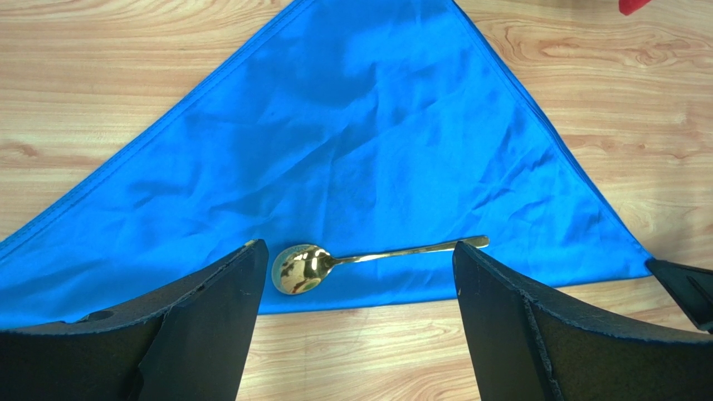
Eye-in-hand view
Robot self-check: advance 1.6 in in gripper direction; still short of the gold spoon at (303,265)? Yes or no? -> yes
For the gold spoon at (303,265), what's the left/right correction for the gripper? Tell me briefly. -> 1.8 in left.
